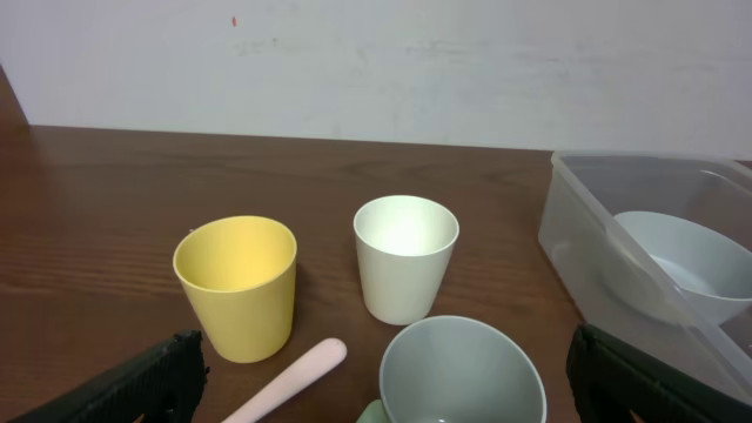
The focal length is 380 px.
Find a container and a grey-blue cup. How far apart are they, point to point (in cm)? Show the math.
Container: pixel (630, 299), depth ≈ 25.4 cm
Grey-blue cup: pixel (458, 375), depth ≈ 21.9 cm
Offset in the image plane ≈ 12.8 cm
Depth offset = 25.4 − 21.9 = 3.5 cm
Distance = √(offset in the image plane² + depth offset²) = √(12.8² + 3.5²) = 13.3 cm
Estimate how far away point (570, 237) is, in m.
0.33
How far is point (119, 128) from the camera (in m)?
0.60
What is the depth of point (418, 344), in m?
0.21
